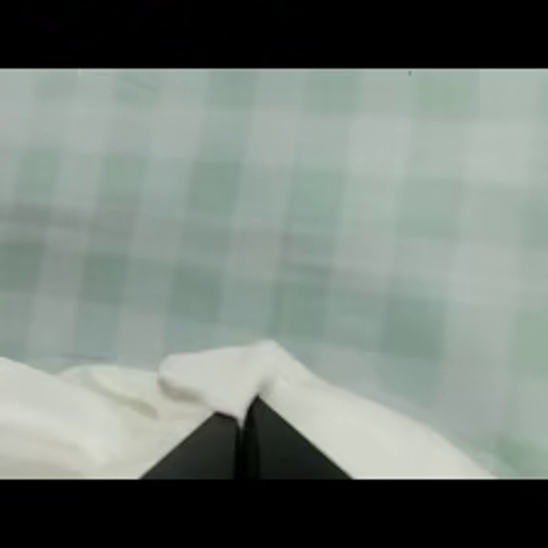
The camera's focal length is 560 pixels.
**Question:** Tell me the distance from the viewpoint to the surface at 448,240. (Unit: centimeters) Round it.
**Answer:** 37 centimeters

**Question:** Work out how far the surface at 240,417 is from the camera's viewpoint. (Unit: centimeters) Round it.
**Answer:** 17 centimeters

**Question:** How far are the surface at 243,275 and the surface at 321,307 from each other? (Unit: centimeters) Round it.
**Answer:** 6 centimeters

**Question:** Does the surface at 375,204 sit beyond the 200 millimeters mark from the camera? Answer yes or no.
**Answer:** yes

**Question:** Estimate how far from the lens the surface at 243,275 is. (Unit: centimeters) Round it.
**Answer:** 40 centimeters

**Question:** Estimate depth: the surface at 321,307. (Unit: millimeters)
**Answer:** 387 millimeters

